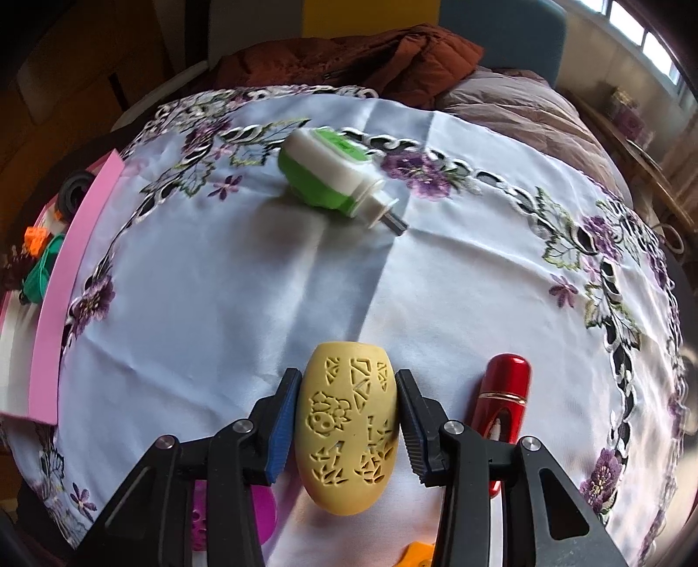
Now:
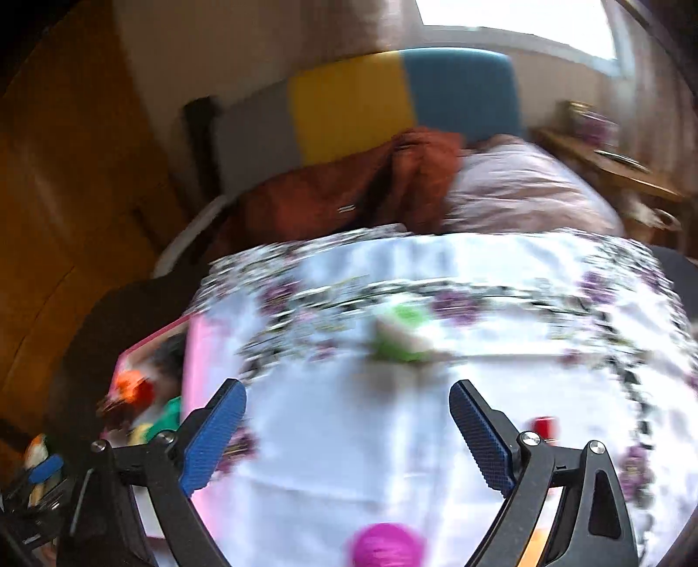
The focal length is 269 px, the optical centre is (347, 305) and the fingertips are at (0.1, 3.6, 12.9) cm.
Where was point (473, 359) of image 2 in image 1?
[427, 239]
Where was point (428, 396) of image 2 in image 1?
[342, 266]
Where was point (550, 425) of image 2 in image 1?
[518, 373]
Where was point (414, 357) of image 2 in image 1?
[338, 204]
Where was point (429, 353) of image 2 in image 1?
[361, 203]
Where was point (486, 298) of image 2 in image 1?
[465, 177]
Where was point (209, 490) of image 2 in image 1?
[62, 357]
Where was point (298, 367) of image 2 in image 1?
[190, 203]
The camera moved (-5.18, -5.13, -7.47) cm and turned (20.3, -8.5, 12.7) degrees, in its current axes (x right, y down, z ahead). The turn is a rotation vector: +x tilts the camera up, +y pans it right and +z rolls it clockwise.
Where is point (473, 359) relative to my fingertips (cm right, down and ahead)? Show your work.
Match in image 1: (427, 239)
Lens distortion: too large to triangulate
Depth by eye ≈ 23.6 cm
Right of the camera ≈ 12.2 cm
Down from the camera ≈ 5.2 cm
From the fingertips = (right, down, depth) − fingertips = (12.2, 5.2, 23.6) − (0.1, 3.6, 12.9) = (12.1, 1.6, 10.7) cm
Is that point where the fingertips would close? no
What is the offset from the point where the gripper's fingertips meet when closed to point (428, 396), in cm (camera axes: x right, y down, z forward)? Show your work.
Match in image 1: (342, 266)
Lens distortion: too large to triangulate
Depth by eye ≈ 22.5 cm
Right of the camera ≈ 7.3 cm
Down from the camera ≈ 8.2 cm
From the fingertips = (right, down, depth) − fingertips = (7.3, 8.2, 22.5) − (0.1, 3.6, 12.9) = (7.2, 4.6, 9.6) cm
Is that point where the fingertips would close? no
